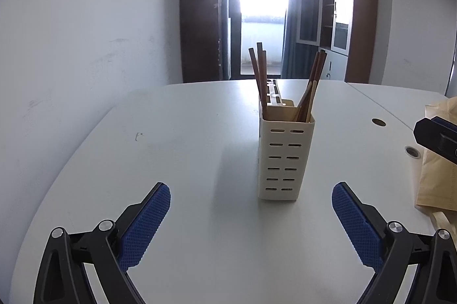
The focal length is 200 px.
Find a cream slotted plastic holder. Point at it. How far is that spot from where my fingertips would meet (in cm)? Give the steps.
Where the fingertips would meet: pixel (250, 181), depth ≈ 13.1 cm
Cream slotted plastic holder: pixel (284, 141), depth ≈ 26.7 cm
Ahead = object depth - fingertip depth = 26.7 - 13.1 = 13.6 cm
Right of the fingertips ≈ 4.6 cm
Down from the fingertips ≈ -1.8 cm
Total distance = sqrt(ahead^2 + right^2 + down^2) = sqrt(13.6^2 + 4.6^2 + (-1.8)^2) = 14.5 cm
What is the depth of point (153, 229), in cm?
8.8
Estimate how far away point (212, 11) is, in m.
1.874
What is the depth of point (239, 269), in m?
0.232
